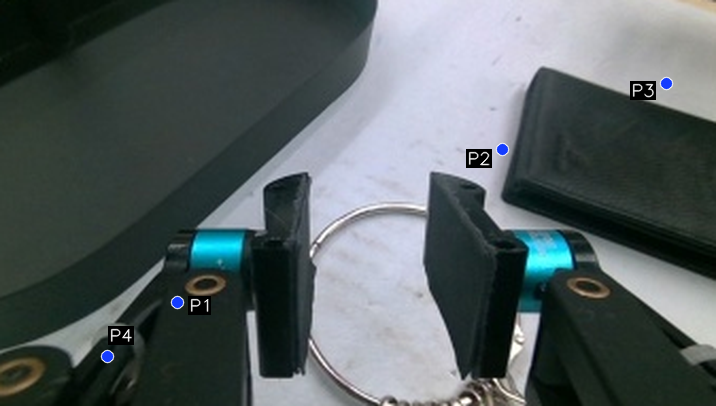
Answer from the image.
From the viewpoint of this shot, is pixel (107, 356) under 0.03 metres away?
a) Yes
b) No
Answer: b)
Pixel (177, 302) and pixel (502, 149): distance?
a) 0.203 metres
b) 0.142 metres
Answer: a)
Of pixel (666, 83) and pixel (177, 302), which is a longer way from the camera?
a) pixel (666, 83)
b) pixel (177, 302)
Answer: a)
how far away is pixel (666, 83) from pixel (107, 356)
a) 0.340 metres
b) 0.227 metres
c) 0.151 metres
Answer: a)
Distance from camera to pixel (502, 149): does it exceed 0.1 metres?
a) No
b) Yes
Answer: b)
